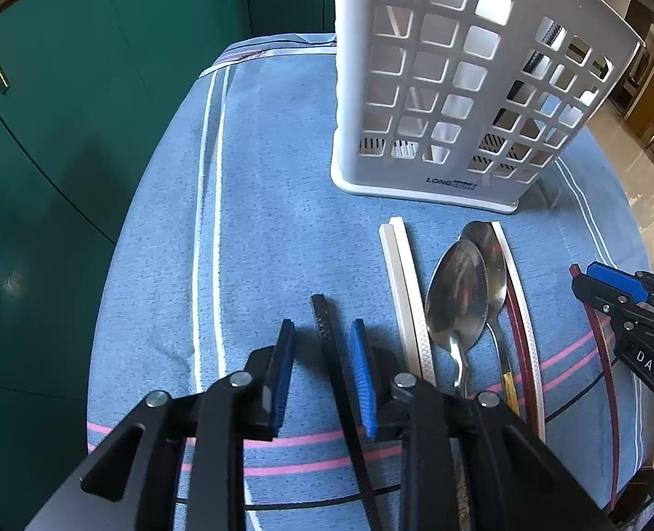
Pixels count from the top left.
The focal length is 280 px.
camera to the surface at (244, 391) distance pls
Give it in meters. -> Roughly 0.071 m.
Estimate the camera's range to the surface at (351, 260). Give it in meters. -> Roughly 0.138 m.
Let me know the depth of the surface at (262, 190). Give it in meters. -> Roughly 0.154 m.
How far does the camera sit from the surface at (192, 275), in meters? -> Roughly 0.131 m.
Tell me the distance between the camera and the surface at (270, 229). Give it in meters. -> Roughly 0.144 m.
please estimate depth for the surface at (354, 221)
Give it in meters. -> Roughly 0.149 m.
